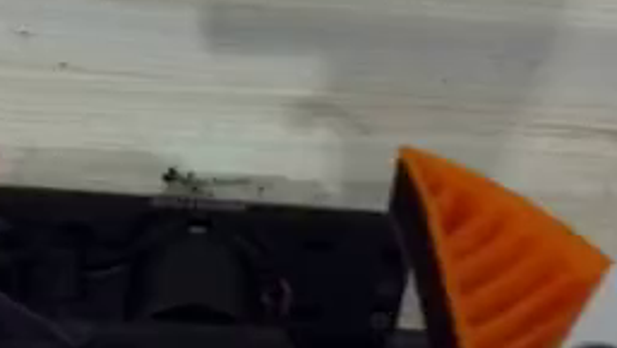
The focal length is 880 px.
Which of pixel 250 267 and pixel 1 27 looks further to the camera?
pixel 250 267

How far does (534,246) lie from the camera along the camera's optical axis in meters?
0.143

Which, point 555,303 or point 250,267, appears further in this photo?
point 250,267

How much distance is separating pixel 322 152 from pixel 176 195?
0.071 m

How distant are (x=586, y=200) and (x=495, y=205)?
1.001 ft

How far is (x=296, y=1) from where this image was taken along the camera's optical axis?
36.8cm

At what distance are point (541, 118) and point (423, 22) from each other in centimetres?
7.5

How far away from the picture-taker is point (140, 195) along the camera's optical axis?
0.404 m

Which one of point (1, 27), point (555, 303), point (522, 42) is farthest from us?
point (522, 42)

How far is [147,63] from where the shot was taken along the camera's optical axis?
37.5 cm

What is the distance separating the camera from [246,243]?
0.402 metres

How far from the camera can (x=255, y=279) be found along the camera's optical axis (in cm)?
40.0

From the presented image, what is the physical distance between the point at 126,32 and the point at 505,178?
19.0cm

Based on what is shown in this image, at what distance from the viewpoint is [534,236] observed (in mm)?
146

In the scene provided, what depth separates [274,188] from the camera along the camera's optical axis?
0.419 metres

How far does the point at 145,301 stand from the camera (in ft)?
1.201

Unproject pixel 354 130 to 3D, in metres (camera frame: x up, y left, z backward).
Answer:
(0.020, -0.020, -0.406)

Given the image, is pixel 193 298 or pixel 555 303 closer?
pixel 555 303

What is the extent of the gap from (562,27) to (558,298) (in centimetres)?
27.9

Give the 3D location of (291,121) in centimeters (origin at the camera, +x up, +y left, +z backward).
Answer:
(2.4, 0.8, -40.0)

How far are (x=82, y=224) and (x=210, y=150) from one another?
6.8 cm

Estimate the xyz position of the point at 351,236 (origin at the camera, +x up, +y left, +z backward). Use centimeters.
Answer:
(-2.9, -1.9, -41.7)

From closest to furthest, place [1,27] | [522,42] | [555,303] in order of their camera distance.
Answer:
[555,303] < [1,27] < [522,42]
